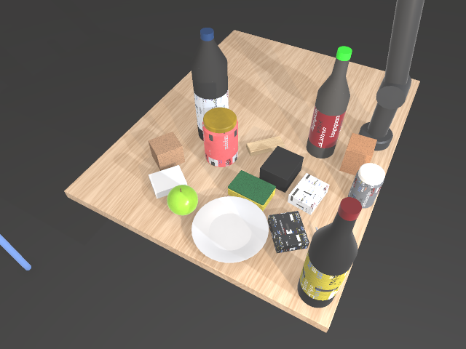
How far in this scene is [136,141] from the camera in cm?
103.0

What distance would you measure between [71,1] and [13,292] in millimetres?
2947

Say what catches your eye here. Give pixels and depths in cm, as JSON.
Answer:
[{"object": "jar", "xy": [220, 137], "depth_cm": 87.4}, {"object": "box", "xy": [167, 150], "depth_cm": 92.1}]

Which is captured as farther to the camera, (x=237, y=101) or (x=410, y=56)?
(x=237, y=101)

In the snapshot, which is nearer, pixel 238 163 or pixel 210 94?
pixel 210 94

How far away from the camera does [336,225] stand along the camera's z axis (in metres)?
0.548

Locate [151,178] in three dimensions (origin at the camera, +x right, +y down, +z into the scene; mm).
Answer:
(-205, 10, 913)

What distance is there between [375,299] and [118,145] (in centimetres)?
131.3

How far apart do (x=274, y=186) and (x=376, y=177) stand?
0.229 meters

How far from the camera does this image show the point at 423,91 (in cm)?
259.5

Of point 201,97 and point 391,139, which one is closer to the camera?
point 201,97

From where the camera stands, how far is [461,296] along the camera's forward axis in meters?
1.648

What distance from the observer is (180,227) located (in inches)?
33.42

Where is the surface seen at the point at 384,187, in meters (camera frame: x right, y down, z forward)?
(0.850, 0.075, 2.045)

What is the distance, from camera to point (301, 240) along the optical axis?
793 millimetres

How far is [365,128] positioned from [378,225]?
1041mm

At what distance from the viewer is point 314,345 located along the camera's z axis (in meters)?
1.520

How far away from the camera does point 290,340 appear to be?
1.533m
